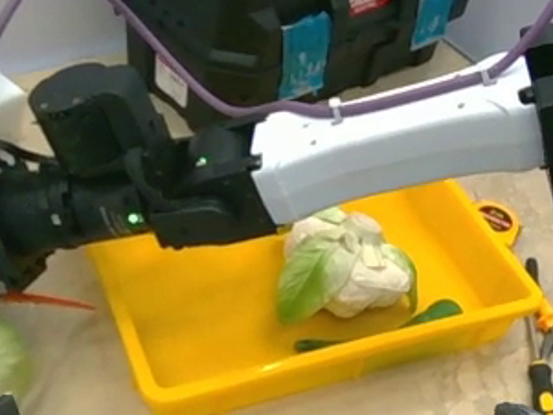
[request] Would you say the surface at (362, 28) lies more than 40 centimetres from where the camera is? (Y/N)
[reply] Y
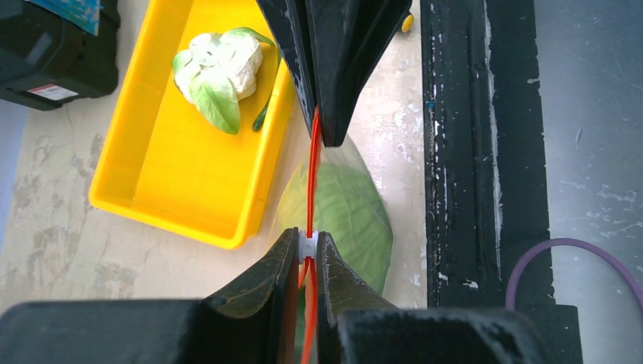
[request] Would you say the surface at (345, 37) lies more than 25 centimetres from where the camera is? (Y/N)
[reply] N
